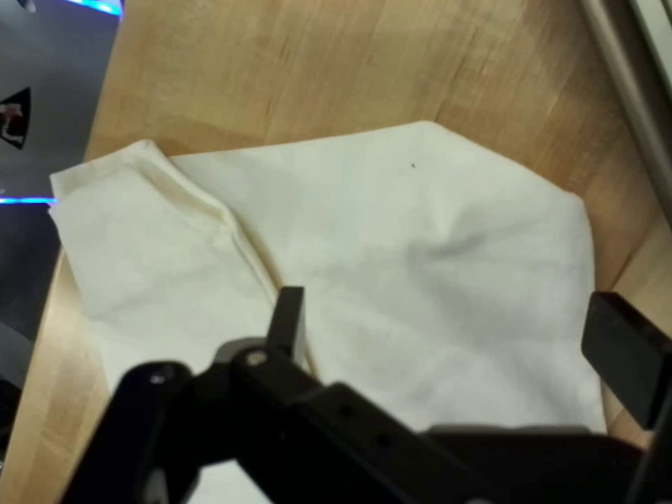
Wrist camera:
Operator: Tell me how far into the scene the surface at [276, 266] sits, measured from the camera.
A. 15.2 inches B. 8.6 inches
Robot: B. 8.6 inches
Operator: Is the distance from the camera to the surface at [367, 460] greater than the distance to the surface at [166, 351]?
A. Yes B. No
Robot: B. No
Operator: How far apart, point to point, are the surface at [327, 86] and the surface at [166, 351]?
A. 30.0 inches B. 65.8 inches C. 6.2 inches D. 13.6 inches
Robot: C. 6.2 inches
